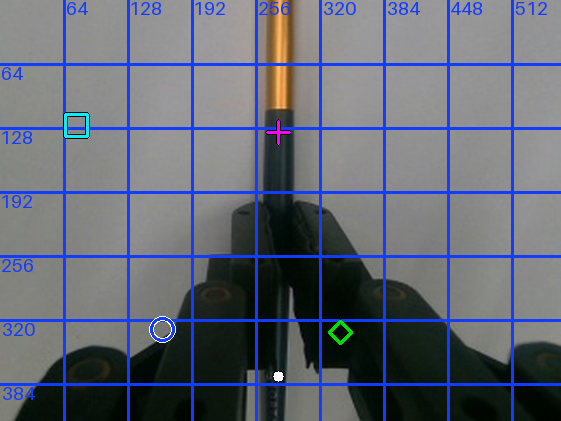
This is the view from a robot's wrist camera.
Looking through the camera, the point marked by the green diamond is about 7.5 centimeters away.
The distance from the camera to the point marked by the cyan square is 10.0 centimeters.
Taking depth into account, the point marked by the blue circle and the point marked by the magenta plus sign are 6.7 centimeters apart.
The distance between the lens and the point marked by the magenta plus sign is 9.2 centimeters.
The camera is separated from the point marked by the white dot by 9.8 centimeters.
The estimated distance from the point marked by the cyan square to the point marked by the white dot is 8.6 centimeters.
